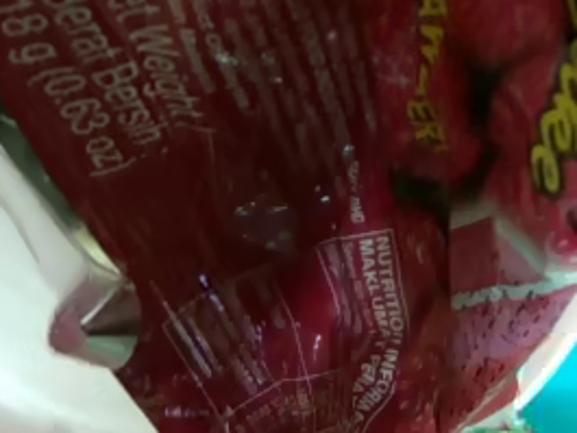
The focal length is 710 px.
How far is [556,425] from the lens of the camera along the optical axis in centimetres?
18.7

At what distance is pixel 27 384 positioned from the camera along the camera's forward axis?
18.1 cm

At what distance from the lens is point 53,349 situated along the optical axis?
7.01 inches

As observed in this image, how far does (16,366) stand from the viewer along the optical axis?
18.0 cm

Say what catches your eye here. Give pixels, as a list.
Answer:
- wrapper (369,218)
